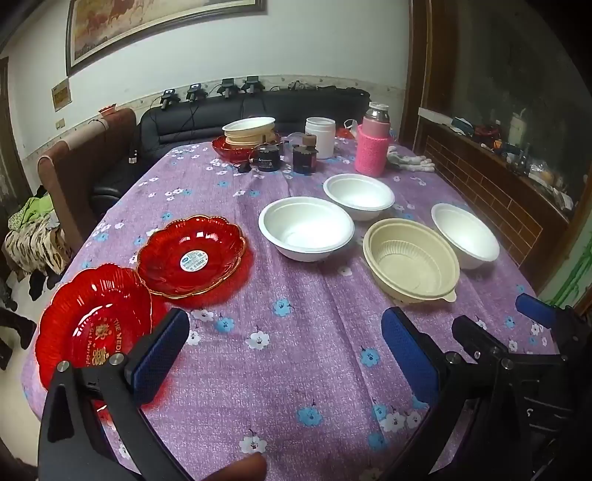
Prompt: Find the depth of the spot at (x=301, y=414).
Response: About 17 centimetres

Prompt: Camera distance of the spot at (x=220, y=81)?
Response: About 136 centimetres

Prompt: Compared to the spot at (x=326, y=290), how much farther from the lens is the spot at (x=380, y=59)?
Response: About 101 centimetres

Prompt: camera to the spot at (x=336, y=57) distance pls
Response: About 130 centimetres

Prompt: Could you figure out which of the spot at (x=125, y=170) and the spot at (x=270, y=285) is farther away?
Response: The spot at (x=125, y=170)

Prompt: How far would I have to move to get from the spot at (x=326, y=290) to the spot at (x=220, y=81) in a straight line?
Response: About 175 centimetres

